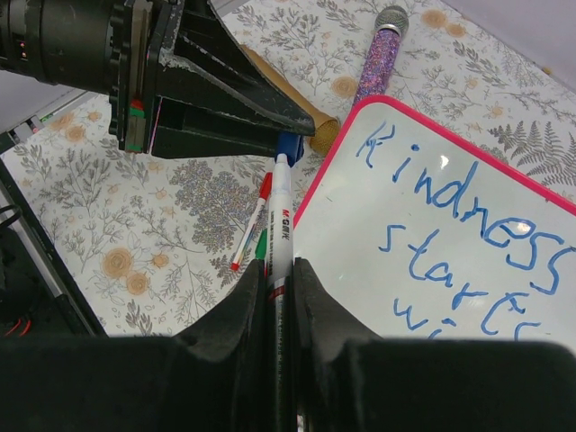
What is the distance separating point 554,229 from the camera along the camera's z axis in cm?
27.0

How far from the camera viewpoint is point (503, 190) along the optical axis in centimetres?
28.0

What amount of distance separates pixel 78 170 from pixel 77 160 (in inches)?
0.66

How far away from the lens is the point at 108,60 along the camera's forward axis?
18.6cm

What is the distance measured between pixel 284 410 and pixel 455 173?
0.249 metres

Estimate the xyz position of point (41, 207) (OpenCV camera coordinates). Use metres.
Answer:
(-0.338, -0.012, 0.526)

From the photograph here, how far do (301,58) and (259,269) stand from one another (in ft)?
1.799

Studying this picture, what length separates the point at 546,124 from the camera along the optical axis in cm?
54.9

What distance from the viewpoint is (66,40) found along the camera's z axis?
0.584 ft

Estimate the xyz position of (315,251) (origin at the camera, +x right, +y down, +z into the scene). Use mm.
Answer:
(26, 34, 372)

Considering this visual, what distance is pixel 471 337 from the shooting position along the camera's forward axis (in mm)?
319

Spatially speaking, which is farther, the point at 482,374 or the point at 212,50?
the point at 212,50

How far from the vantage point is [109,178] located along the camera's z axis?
540mm

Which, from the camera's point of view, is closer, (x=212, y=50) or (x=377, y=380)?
(x=377, y=380)

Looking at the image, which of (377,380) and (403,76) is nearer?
(377,380)

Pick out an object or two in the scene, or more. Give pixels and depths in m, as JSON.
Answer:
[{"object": "white marker", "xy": [278, 216], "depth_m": 0.156}]

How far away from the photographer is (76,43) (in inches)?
7.06

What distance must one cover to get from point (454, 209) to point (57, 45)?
27.4 cm
